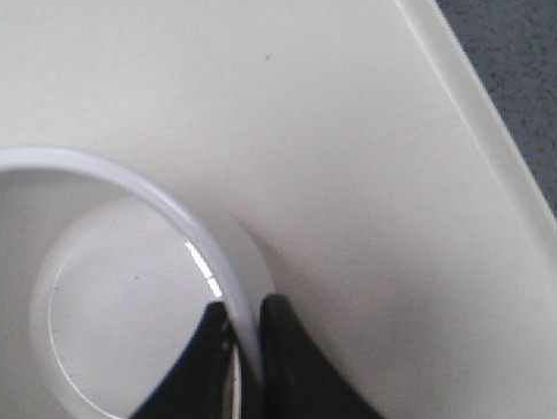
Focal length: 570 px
Taking 0.48 metres as the threshold, is the point at (197,192) beyond it from the camera?
1: Yes
2: No
-> 2
From this vantage point, how far off is the point at (177,374)?
1: 0.085 metres
2: 0.147 metres
3: 0.048 metres
4: 0.028 metres
-> 1
What is the distance between the camera and the point at (456,129)?
1: 0.252 metres
2: 0.464 metres
-> 1
farther from camera: the point at (469,47) or the point at (216,248)?
1: the point at (469,47)
2: the point at (216,248)
-> 1
Tell me how far into the scene the point at (36,374) sits, measured from the camera.
1: 0.234 metres
2: 0.162 metres
-> 2
Check whether the distance from the camera to the point at (509,178) is below 0.6 metres.
1: No
2: Yes
-> 2
